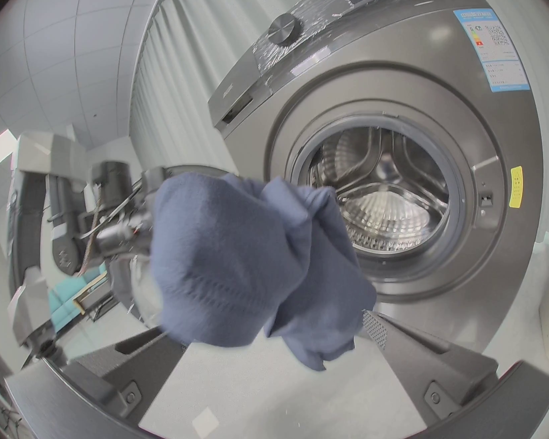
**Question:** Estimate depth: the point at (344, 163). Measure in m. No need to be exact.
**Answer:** About 0.55 m

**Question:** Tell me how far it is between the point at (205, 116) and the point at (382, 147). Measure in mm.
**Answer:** About 1262 mm

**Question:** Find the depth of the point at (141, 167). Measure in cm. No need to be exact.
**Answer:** About 329 cm

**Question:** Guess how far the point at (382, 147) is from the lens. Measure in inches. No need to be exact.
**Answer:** About 17 in

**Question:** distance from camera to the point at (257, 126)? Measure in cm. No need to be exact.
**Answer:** About 34 cm

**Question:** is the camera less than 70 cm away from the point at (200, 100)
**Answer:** No

